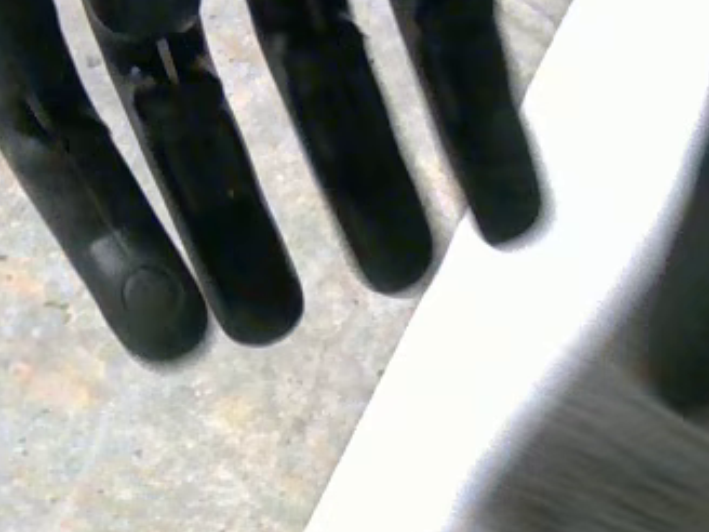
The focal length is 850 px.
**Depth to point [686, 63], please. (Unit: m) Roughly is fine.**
~0.33 m

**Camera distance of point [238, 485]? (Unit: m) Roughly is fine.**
~0.45 m

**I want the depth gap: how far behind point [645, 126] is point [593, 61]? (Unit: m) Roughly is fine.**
~0.09 m

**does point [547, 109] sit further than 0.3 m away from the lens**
Yes

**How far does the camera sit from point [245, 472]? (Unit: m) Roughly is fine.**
~0.45 m

